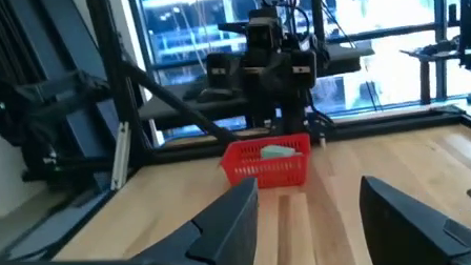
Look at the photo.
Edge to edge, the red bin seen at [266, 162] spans 14.8 cm.
